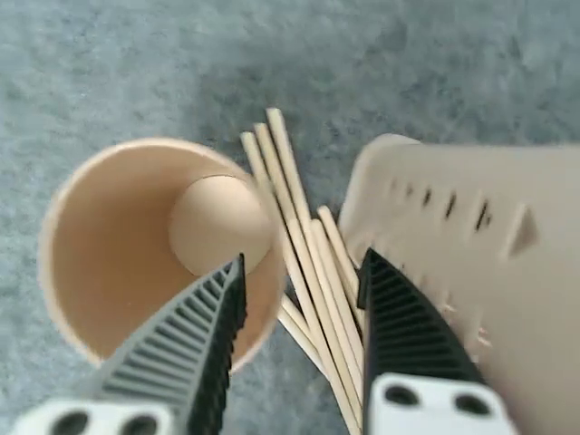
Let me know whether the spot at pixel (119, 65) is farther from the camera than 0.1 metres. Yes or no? Yes.
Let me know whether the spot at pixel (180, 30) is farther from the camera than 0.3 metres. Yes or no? No.
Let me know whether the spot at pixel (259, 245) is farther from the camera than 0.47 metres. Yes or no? No.
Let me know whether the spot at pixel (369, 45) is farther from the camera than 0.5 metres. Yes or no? No.
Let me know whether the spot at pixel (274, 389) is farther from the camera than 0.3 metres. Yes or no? No.
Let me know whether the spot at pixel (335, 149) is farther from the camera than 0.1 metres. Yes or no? Yes.
